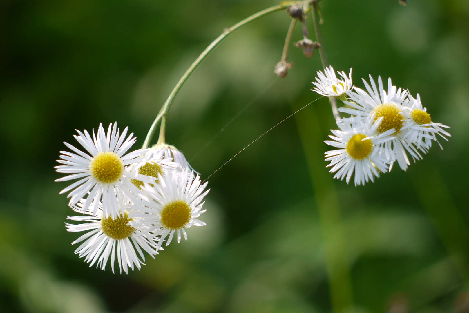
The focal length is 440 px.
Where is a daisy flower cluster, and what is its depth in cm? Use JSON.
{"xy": [128, 197], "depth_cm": 8.0}
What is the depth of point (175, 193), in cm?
8.1
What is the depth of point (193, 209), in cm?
8.3
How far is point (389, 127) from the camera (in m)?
0.082
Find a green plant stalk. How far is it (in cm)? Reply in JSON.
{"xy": [195, 66], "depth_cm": 8.5}
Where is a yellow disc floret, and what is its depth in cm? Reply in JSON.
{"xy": [106, 167], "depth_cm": 7.9}
